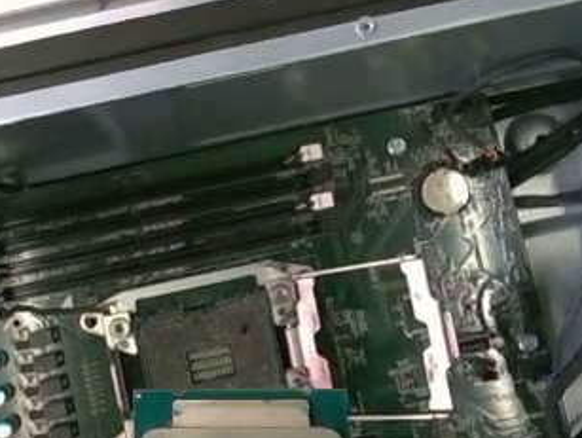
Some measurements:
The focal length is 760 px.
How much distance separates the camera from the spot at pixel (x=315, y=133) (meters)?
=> 0.333
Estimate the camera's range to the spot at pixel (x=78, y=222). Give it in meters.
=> 0.319
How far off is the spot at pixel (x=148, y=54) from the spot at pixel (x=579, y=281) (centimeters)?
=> 24.9
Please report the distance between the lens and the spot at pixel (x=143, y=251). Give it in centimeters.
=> 32.1
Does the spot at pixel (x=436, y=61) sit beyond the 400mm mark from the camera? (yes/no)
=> no
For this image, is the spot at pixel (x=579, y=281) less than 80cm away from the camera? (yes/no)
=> yes
